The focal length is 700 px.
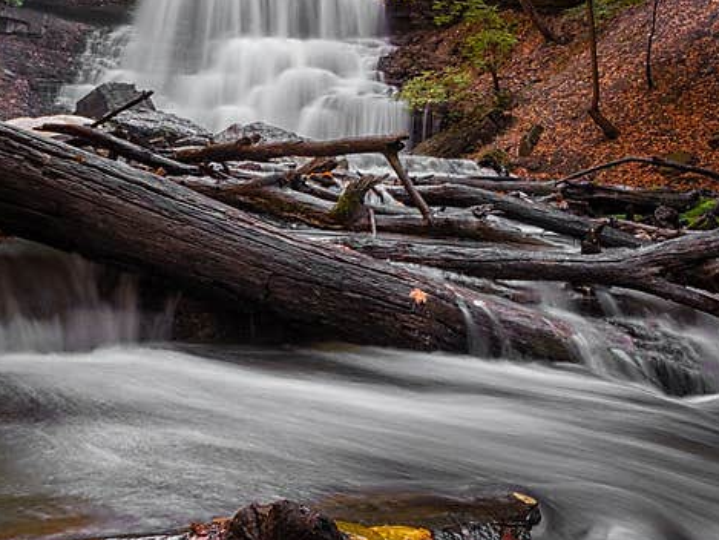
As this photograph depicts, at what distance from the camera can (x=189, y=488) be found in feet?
6.82

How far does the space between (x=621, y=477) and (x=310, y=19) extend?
18711mm

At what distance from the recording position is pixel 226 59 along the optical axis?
60.8 feet

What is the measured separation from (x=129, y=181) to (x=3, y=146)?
1.83ft

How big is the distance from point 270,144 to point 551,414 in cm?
322

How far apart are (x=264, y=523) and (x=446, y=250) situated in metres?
3.26

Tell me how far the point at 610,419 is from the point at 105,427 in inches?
89.6

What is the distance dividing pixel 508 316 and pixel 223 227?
65.7 inches

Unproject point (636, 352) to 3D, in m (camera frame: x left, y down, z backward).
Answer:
(-1.67, 0.49, -4.07)

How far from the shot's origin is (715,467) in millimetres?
2863

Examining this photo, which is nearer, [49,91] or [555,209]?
[555,209]

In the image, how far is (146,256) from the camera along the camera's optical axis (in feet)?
12.2

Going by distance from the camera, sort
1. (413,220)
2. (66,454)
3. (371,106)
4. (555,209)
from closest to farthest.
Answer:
(66,454)
(413,220)
(555,209)
(371,106)

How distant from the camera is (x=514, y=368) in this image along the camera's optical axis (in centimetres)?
386

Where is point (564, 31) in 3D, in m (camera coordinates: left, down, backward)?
(-4.99, -5.75, -16.84)

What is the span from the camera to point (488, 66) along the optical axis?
14.9 metres

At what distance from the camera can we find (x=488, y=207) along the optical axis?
7.00 metres

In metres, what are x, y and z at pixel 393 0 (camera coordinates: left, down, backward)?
(-0.98, -7.36, -19.59)

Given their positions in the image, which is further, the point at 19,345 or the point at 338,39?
the point at 338,39

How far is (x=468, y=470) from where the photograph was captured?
247 centimetres

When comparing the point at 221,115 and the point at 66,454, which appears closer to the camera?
the point at 66,454

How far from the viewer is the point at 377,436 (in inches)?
114

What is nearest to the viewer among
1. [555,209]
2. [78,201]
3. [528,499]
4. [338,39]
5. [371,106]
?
[528,499]
